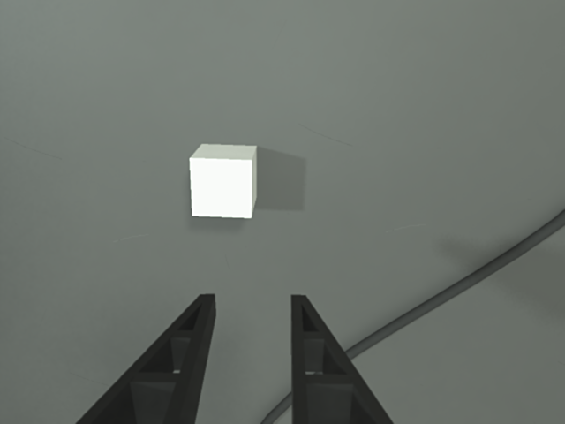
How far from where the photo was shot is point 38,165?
10.11 inches

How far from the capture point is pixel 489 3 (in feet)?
0.721

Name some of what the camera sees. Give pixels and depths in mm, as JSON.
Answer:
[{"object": "cube", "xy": [223, 180], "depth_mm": 225}]

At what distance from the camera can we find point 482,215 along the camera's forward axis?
0.852ft

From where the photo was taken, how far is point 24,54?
0.771 ft

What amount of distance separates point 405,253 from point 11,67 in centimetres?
23.7

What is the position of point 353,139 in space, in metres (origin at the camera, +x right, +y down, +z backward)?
(0.038, -0.039, -0.246)

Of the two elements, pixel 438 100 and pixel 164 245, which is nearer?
pixel 438 100

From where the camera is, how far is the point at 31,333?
0.299 metres

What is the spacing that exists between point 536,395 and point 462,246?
0.127m

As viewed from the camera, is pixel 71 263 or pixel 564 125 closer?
pixel 564 125

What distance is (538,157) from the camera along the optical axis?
0.809 ft

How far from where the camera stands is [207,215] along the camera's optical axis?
0.232 m

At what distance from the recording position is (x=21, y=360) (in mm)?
308

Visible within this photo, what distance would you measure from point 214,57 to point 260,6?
34 mm

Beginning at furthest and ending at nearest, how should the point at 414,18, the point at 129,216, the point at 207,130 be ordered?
the point at 129,216 → the point at 207,130 → the point at 414,18

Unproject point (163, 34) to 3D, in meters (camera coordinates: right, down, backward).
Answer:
(-0.059, -0.089, -0.229)

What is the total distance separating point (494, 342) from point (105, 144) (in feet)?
0.865
